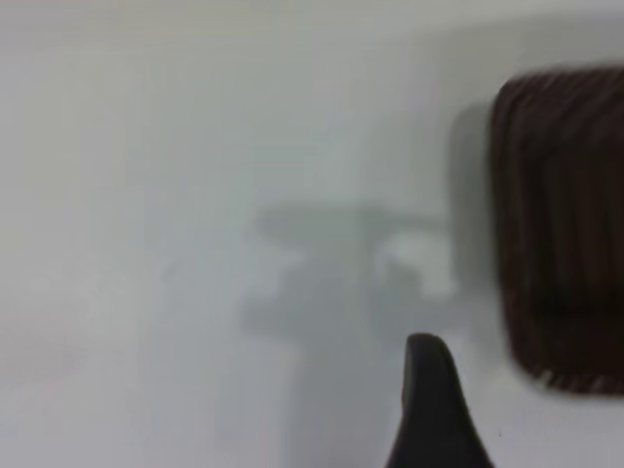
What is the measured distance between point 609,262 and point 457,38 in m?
0.198

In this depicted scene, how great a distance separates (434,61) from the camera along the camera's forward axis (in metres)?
0.453

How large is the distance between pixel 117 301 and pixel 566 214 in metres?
0.341

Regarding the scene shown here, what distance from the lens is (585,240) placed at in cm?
42.8

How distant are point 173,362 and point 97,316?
0.224 ft

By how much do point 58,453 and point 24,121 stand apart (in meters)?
0.260

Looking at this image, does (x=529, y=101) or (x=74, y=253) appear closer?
(x=529, y=101)

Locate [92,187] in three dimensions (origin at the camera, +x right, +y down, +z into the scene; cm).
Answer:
(-17.5, -4.2, 46.6)

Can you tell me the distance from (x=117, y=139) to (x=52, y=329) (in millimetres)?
155

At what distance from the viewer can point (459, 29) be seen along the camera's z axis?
453 mm

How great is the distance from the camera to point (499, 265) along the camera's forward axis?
0.364 meters

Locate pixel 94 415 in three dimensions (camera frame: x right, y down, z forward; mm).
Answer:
(-173, 135, 465)

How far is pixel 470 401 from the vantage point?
0.446 metres

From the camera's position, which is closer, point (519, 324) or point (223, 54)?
point (519, 324)

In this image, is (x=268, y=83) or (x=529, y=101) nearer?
(x=529, y=101)

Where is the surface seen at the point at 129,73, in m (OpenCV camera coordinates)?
(-0.146, -0.130, 0.465)

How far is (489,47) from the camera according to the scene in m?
0.451

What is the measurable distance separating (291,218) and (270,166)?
0.143ft

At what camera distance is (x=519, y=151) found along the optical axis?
433mm

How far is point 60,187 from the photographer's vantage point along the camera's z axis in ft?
1.532

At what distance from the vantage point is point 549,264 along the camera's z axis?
429 mm
